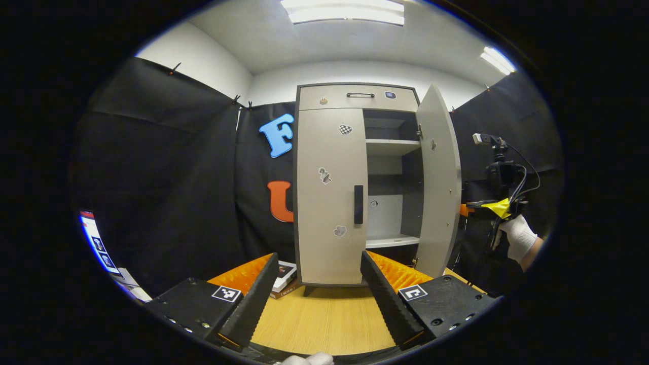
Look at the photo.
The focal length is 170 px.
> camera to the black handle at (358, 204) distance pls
approximately 53.6 centimeters
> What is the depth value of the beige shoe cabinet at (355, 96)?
approximately 55.1 centimeters
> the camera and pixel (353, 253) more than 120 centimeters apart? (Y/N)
N
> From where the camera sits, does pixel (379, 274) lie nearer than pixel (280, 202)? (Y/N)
Y
